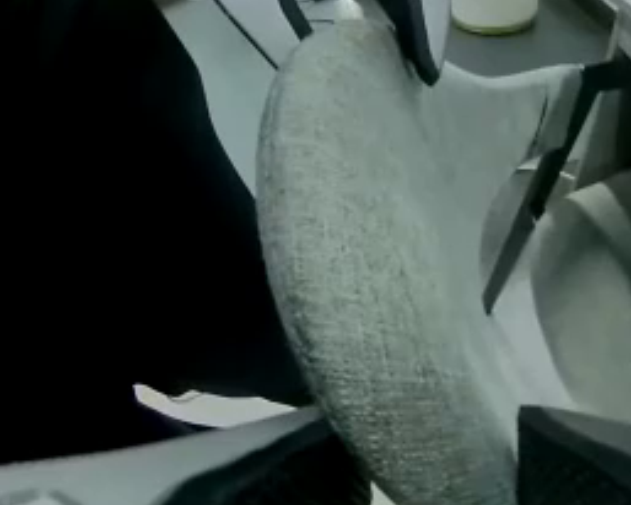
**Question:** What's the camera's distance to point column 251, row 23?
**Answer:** About 0.161 meters.

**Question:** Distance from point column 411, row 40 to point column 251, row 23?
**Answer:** About 0.083 meters.

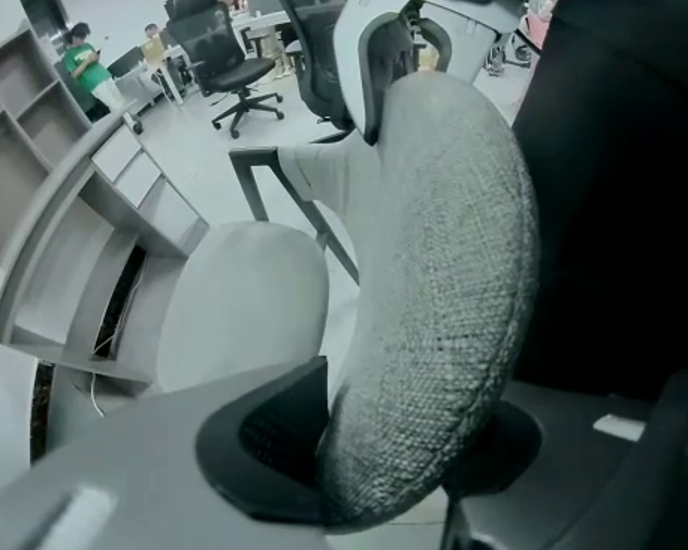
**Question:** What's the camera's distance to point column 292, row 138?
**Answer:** About 1.431 meters.

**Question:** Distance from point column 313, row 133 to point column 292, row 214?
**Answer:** About 0.729 meters.

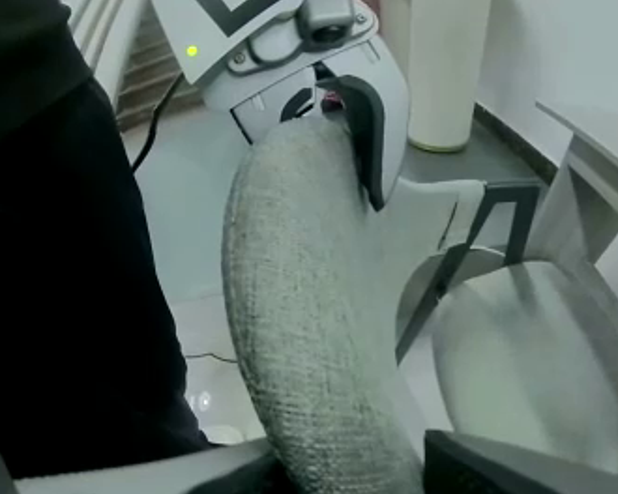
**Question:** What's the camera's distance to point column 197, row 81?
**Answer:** About 0.153 meters.

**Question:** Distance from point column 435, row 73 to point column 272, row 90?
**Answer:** About 1.076 meters.

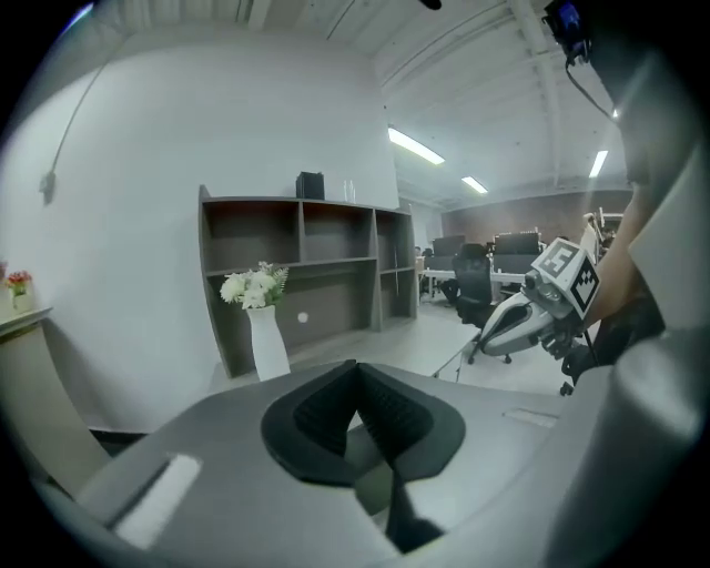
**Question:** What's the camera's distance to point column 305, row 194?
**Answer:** About 0.541 meters.

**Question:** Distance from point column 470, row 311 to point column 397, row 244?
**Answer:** About 1.140 meters.

